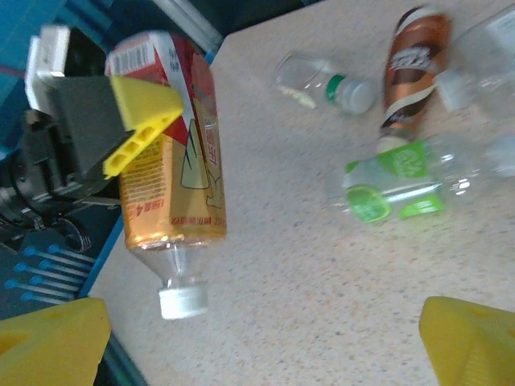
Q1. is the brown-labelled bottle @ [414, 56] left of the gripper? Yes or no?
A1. no

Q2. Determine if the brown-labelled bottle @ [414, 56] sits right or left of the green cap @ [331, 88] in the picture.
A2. right

